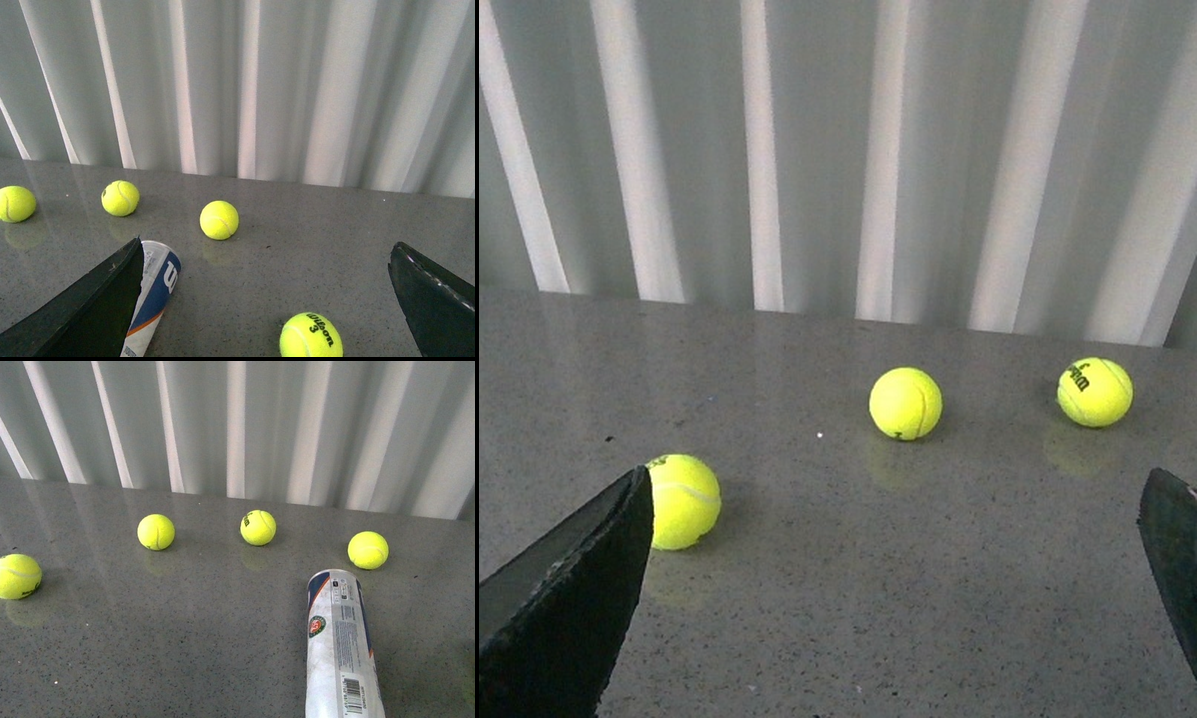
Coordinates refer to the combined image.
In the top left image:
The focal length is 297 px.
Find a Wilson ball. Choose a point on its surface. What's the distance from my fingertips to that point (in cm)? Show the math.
Where the fingertips would meet: pixel (261, 248), depth ~ 10.0 cm
Wilson ball: pixel (311, 337), depth ~ 29.6 cm
Ahead = object depth - fingertip depth = 29.6 - 10.0 = 19.6 cm
Right of the fingertips ~ 6.6 cm
Down from the fingertips ~ 13.4 cm
Straight-line distance = sqrt(ahead**2 + right**2 + down**2) = sqrt(19.6**2 + 6.6**2 + 13.4**2) = 24.6 cm
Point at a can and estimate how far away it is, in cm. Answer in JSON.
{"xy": [152, 297], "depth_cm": 33.8}
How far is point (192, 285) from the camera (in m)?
0.435
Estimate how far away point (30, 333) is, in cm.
6.0
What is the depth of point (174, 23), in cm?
55.7
